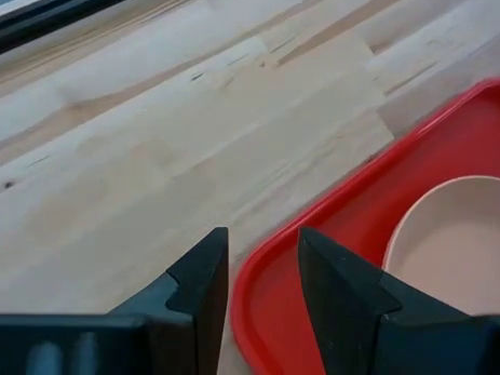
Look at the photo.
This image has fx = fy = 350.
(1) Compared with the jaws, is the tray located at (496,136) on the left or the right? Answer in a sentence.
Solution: The tray located at (496,136) is positioned to the gripper's right.
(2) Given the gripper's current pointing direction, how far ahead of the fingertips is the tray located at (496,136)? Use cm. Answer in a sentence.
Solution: Only counting the approach direction, the tray located at (496,136) is forward of the fingertip plane by 31.8 centimeters.
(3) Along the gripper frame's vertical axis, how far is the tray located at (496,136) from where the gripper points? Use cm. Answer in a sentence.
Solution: The gripper's vertical error to the tray located at (496,136), expressed in its own frame, is 3.4 centimeters down.
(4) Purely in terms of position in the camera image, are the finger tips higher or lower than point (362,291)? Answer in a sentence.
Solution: The finger tips are higher in the camera image.
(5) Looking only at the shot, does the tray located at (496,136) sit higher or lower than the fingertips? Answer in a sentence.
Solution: In the shot, the tray located at (496,136) appears higher than the fingertips.
